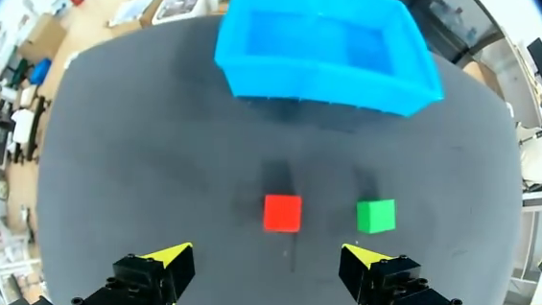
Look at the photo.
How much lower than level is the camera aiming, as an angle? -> about 77°
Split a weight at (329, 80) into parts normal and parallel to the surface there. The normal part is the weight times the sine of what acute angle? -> about 7°
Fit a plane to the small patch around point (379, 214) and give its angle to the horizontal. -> about 2°
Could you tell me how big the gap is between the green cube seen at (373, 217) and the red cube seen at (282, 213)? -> about 6.5 cm
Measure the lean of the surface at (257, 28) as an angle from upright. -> about 86°
